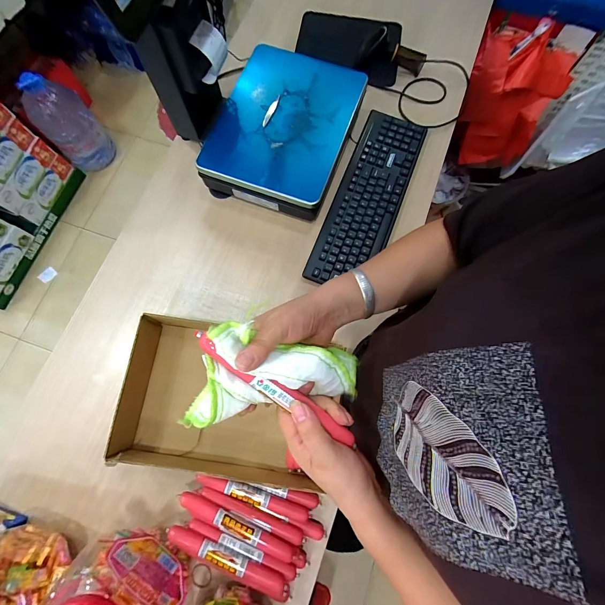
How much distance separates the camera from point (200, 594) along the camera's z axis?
0.492 m

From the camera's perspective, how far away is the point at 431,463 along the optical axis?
234mm

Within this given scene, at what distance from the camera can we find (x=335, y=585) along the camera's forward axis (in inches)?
51.07

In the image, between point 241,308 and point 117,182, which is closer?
point 241,308

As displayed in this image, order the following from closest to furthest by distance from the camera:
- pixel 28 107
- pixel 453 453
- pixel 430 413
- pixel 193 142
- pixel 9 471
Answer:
pixel 453 453 → pixel 430 413 → pixel 9 471 → pixel 193 142 → pixel 28 107

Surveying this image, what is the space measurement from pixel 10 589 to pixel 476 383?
69.5cm

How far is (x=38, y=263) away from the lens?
157.8 centimetres

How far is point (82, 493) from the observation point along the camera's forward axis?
21.26 inches

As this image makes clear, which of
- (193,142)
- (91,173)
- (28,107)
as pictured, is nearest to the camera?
(193,142)

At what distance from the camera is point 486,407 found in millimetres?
214

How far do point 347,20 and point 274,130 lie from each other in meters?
0.528

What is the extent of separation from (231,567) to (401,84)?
1.077 m

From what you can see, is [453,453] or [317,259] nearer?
[453,453]

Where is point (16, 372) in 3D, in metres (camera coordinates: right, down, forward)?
(-1.332, 0.326, 1.448)

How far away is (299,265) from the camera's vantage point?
0.639 meters

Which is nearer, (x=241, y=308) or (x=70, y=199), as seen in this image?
(x=241, y=308)

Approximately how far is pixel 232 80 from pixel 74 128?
1184 mm

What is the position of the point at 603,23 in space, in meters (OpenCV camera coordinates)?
(0.986, -0.914, 1.017)

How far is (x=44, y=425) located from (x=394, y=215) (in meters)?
0.794

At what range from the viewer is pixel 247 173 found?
594 millimetres

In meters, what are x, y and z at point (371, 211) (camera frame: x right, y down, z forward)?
(0.147, -0.194, 0.660)

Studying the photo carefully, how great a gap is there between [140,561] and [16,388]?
1.493m

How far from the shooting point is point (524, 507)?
0.185m
